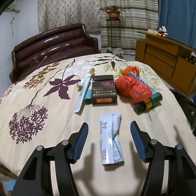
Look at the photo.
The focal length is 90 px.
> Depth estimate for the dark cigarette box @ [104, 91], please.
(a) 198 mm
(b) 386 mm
a
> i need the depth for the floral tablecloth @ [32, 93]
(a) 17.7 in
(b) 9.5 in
b
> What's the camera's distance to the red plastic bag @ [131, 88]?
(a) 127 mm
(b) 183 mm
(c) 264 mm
b
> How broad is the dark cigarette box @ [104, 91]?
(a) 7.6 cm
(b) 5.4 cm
b
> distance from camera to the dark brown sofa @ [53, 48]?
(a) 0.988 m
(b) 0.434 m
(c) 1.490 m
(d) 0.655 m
c
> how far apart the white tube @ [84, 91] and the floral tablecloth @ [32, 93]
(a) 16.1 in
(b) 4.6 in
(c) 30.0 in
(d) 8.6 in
d
